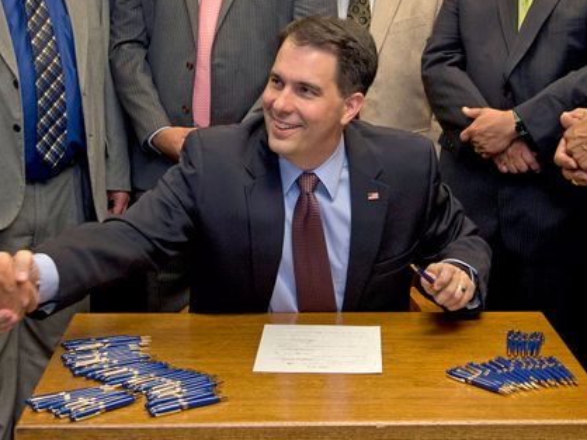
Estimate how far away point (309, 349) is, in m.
2.19
